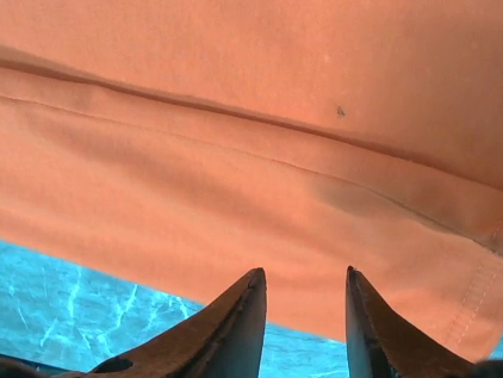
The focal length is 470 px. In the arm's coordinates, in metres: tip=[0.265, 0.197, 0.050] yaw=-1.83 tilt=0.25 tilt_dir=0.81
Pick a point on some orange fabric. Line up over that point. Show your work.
Orange fabric: at (172, 116)
Spot straight below the gripper: (327, 208)
Gap right in the image ~ -0.055 m
Gap up in the image ~ 0.032 m
Image right, in the arm's axes = (cos(yaw), sin(yaw)) = (cos(-1.83), sin(-1.83)) = (-0.256, -0.967)
Image up, in the arm's axes = (-sin(yaw), cos(yaw)) = (0.967, -0.256)
Move = gap right * image right + gap up * image up = -0.055 * (-0.256, -0.967) + 0.032 * (0.967, -0.256) = (0.045, 0.045) m
Target = tip + move = (0.265, 0.197) + (0.045, 0.045) = (0.310, 0.242) m
Distance to move = sqrt(0.045**2 + 0.045**2) = 0.064 m
Already lined up (within 0.02 m)? 0.064 >= 0.02, so no
